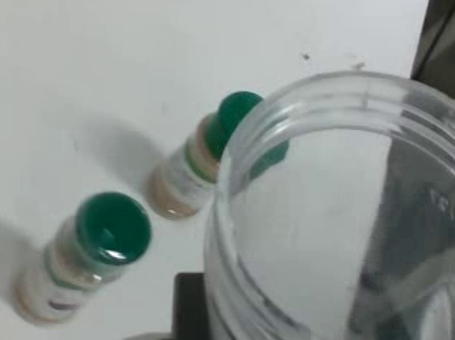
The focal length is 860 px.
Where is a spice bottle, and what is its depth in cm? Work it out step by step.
Position in the image: (105, 237)
Edges: (56, 235), (105, 283)
Span in the image = √((105 − 56)² + (283 − 235)²) = 69 px
Physical span ≈ 3.3 cm
Depth = focal length × physical span / span in the image = 860 × 3.3 / 69 = 41.1 cm
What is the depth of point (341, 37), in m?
0.66
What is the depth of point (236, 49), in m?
0.61
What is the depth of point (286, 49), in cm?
63.0
